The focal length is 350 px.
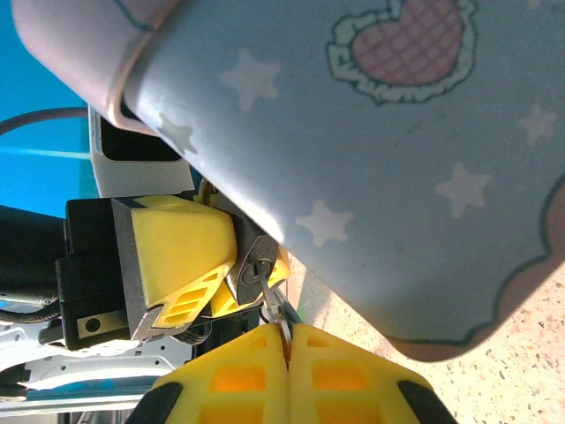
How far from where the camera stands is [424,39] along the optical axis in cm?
4.1

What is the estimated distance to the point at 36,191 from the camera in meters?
0.70

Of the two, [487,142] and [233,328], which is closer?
[487,142]

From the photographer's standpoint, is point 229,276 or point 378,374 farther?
point 229,276

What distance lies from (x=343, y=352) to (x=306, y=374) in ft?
0.04

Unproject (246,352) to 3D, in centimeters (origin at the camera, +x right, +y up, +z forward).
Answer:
(-0.8, -3.0, 7.4)

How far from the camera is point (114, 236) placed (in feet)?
0.53

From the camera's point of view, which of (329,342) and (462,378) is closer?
(329,342)

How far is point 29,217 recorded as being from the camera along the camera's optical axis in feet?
0.69

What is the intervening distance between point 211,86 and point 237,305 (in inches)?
4.50

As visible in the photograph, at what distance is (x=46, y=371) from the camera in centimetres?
40.4

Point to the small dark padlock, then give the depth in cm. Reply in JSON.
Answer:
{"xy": [247, 277], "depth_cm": 12.4}

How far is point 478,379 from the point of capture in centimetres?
18.3

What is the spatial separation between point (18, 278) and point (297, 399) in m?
0.21

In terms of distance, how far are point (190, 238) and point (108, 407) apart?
74.8 cm

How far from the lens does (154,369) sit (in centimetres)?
43.7

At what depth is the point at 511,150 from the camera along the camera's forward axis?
42mm

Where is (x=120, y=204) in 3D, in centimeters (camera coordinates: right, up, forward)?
(-6.4, 0.4, 13.4)

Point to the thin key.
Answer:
(272, 300)
